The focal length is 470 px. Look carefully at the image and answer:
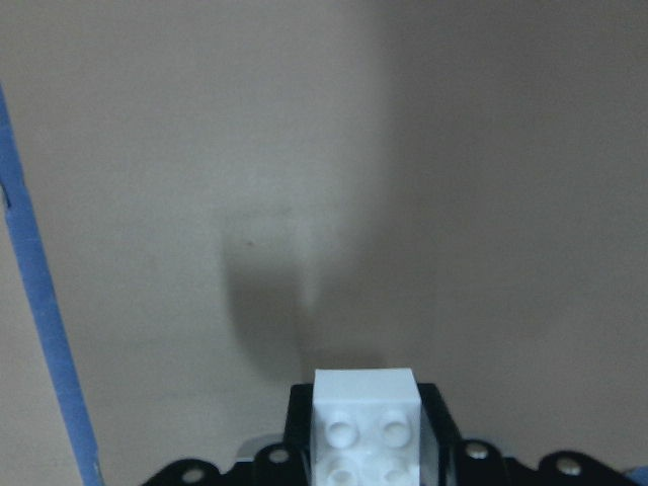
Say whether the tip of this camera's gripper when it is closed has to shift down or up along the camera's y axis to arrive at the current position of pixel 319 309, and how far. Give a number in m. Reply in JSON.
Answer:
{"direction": "up", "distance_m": 0.035}

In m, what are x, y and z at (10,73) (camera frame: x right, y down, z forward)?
(-0.099, -0.054, 0.146)

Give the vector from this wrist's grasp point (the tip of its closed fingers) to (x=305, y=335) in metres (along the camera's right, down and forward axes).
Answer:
(-0.020, -0.026, 0.002)

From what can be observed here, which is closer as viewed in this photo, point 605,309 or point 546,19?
point 546,19

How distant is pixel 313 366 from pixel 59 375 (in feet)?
0.304

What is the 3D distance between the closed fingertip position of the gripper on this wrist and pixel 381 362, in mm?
18

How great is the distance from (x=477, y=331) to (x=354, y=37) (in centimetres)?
10.3

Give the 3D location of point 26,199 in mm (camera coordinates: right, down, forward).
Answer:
(-99, -15, 155)

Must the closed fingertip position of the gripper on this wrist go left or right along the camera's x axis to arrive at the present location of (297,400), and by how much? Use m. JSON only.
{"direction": "left", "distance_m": 0.021}

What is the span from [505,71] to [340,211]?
2.55 inches

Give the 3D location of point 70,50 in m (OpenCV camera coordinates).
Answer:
(-0.079, -0.060, 0.144)

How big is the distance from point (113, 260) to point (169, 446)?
7.3 centimetres

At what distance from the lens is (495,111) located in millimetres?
143

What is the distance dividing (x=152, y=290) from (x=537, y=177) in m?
0.132

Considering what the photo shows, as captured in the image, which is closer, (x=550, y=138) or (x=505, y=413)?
(x=550, y=138)

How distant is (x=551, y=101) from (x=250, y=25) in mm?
93

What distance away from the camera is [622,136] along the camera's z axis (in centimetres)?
14.3

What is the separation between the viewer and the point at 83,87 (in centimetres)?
14.6

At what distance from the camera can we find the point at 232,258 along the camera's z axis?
0.157 metres

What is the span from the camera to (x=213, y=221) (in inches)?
6.08

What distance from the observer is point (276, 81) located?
0.470 feet

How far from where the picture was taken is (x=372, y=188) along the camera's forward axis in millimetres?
150

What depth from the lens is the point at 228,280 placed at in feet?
0.522

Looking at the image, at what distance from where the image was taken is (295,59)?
0.142 meters

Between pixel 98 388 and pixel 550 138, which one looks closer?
pixel 550 138
